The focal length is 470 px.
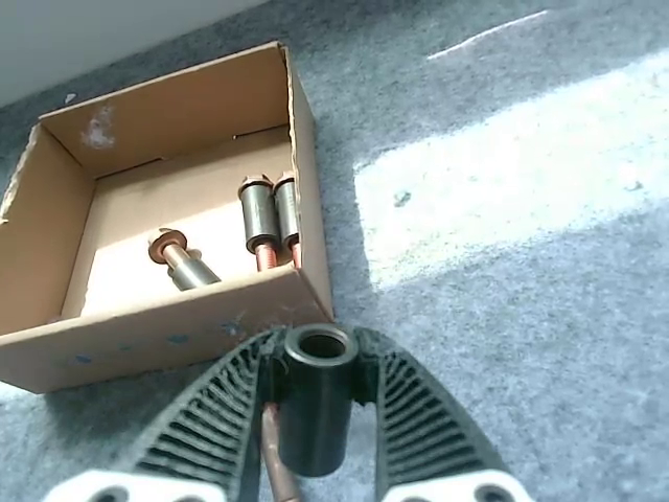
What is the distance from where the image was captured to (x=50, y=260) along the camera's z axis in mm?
261

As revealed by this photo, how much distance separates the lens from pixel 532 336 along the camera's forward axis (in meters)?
0.19

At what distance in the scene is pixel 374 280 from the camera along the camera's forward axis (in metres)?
0.22

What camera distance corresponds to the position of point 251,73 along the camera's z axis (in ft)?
0.88

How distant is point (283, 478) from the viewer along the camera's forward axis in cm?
17.4

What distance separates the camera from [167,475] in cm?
7.7

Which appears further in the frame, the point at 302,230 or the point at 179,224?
the point at 179,224

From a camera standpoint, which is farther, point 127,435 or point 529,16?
point 529,16

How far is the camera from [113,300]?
0.834ft

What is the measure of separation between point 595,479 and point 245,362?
0.13 m

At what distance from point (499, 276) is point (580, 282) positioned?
3.2 centimetres

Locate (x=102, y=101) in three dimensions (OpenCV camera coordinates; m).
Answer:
(-0.140, -0.086, 0.273)

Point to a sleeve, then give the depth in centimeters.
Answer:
(315, 408), 11.4 centimeters

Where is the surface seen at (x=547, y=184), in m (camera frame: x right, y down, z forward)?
(0.095, -0.032, 0.225)

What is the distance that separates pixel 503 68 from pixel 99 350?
259 millimetres

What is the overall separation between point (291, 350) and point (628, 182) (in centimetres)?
18.2

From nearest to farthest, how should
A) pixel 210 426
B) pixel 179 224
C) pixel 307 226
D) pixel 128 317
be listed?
1. pixel 210 426
2. pixel 128 317
3. pixel 307 226
4. pixel 179 224

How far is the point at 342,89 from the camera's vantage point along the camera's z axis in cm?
30.8
